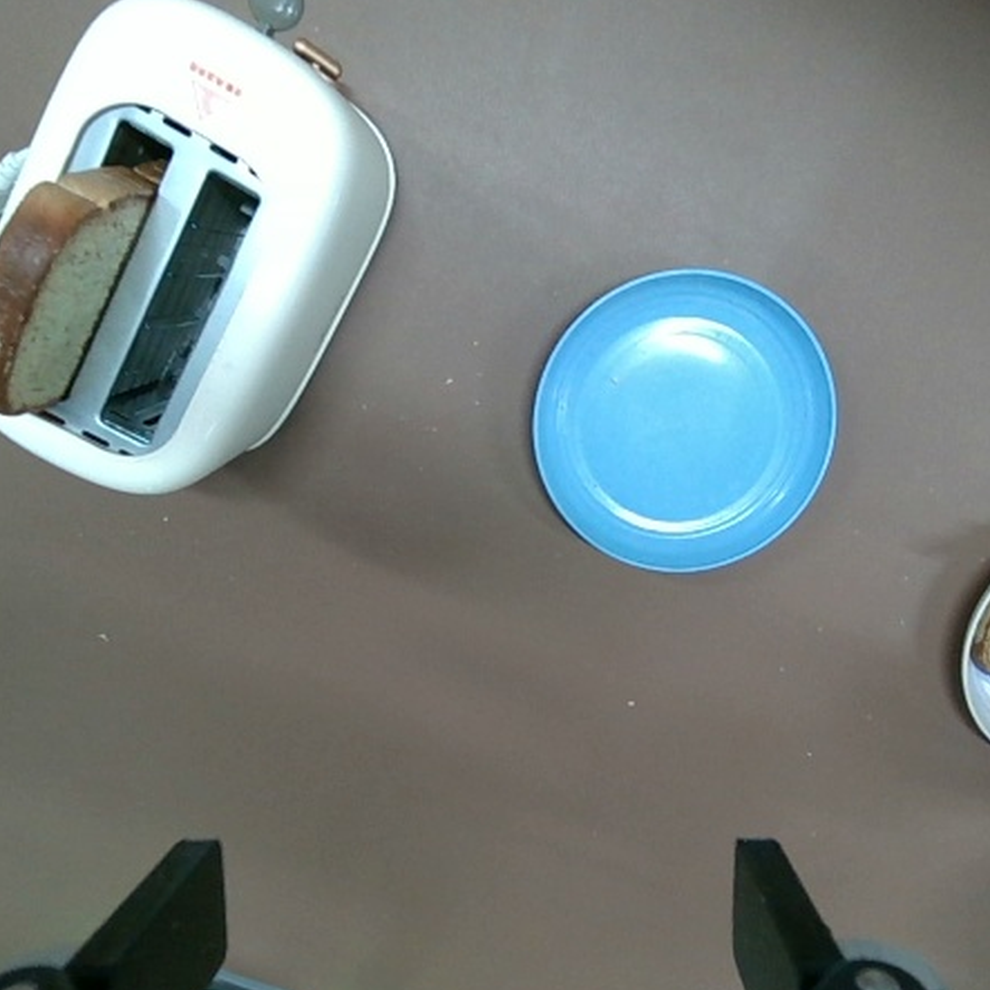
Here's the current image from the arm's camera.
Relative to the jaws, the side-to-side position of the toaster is 4.6 inches left.
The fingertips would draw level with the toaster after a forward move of 9.4 inches.
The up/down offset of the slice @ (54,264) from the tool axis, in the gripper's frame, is 5.8 inches up.
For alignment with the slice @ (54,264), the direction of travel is left.
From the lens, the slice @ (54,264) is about 12.7 inches away.
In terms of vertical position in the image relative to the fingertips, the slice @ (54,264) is further up.
